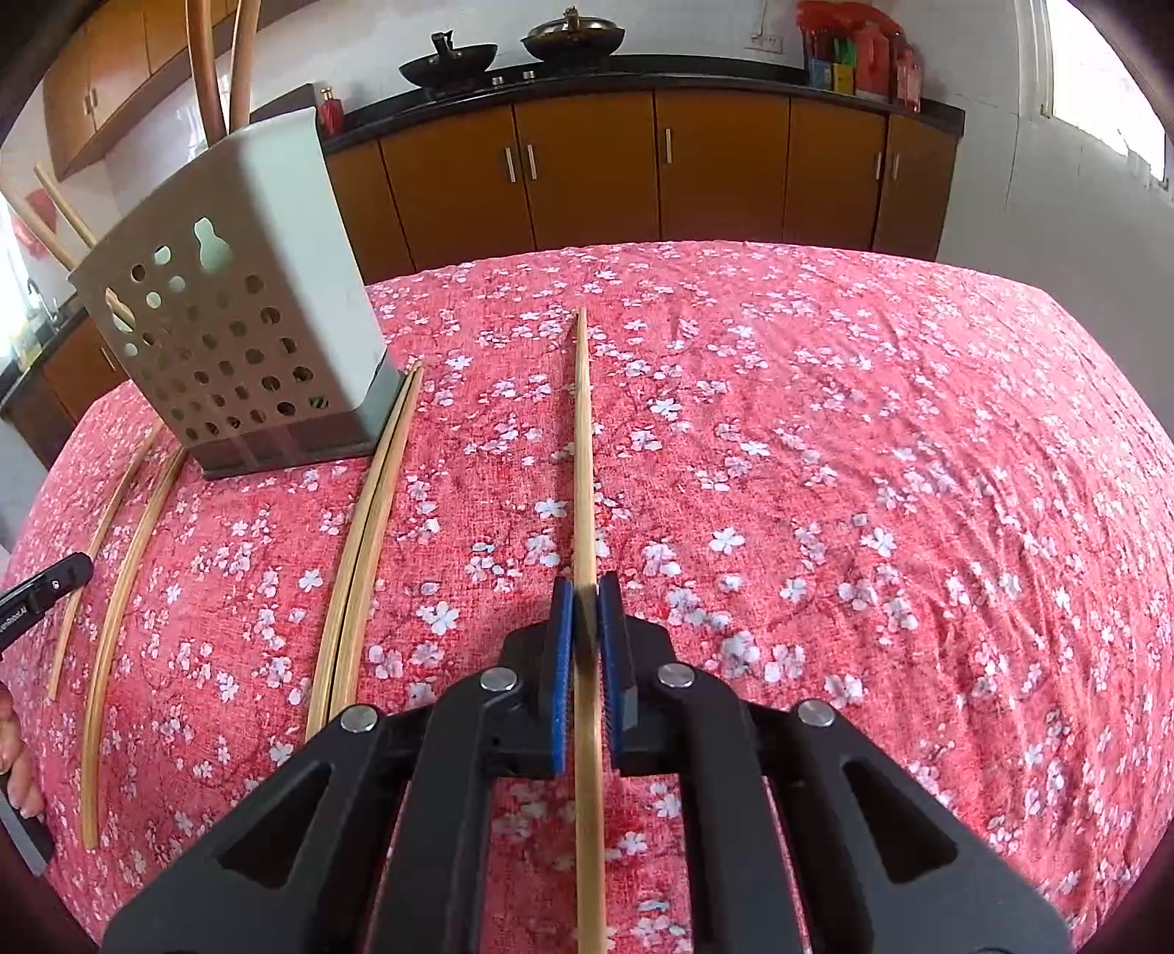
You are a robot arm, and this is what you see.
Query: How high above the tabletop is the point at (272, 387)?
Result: It's 4.3 centimeters up.
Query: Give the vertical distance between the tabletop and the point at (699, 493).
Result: Its height is 0.0 centimeters.
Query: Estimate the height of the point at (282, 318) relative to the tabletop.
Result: It's 7.2 centimeters up.
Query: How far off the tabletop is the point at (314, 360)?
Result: Its height is 5.0 centimeters.
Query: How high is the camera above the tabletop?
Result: It's 12.4 centimeters up.
